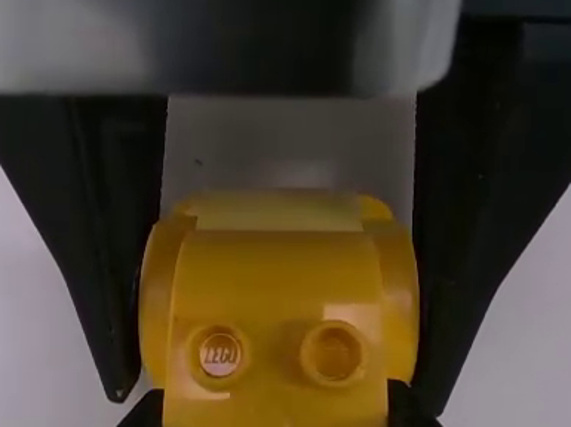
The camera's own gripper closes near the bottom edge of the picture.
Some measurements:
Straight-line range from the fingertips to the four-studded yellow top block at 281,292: 2.3 centimeters.
